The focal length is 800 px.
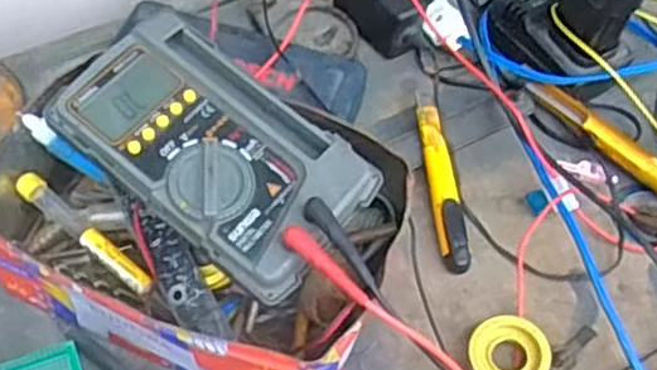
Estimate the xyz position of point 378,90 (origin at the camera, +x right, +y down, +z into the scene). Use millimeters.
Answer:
(39, -73, 618)

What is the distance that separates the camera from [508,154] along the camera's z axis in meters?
0.58

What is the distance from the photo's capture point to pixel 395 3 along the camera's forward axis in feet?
1.96

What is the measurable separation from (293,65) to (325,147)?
12.4 cm

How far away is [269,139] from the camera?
0.45 meters

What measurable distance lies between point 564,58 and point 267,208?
28.0cm

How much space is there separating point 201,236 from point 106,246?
7.7cm

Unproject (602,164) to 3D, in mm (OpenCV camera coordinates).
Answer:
(193, -14, 574)

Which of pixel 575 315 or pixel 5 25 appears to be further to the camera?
pixel 5 25

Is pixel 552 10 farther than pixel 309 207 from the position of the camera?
Yes

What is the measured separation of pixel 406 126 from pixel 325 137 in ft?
0.47

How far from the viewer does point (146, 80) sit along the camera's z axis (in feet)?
1.49

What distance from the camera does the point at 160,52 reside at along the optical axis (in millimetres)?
456

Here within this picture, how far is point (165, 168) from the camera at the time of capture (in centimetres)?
42.9

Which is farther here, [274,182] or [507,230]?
[507,230]

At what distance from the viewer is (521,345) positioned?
19.14 inches

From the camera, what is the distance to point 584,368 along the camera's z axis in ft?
1.62

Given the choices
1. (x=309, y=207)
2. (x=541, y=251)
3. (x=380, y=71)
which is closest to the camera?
(x=309, y=207)

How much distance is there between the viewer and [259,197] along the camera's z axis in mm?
432

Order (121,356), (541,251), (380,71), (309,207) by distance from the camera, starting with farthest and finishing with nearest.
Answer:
(380,71), (541,251), (121,356), (309,207)

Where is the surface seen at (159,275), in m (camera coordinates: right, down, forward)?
(-0.097, 0.052, 0.456)

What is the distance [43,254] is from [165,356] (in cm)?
10.6

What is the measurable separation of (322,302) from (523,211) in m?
0.18
